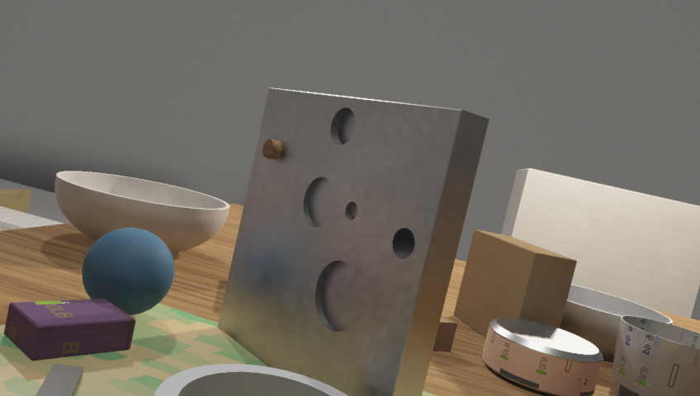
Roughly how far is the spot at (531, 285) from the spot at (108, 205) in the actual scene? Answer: approx. 14 in
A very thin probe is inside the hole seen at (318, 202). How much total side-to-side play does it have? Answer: approx. 1 in
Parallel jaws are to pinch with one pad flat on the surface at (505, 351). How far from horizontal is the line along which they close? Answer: approx. 0 deg
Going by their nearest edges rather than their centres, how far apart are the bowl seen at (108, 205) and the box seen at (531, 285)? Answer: approx. 10 in
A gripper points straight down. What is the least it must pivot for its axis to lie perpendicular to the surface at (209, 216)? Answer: approx. 86 deg
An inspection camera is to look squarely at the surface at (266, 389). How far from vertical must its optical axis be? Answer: approx. 90 deg
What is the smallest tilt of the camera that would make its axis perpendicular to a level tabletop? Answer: approx. 86 deg
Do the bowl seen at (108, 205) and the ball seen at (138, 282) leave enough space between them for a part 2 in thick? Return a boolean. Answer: true
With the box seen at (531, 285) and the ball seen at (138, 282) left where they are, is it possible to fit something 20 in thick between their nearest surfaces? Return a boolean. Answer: false
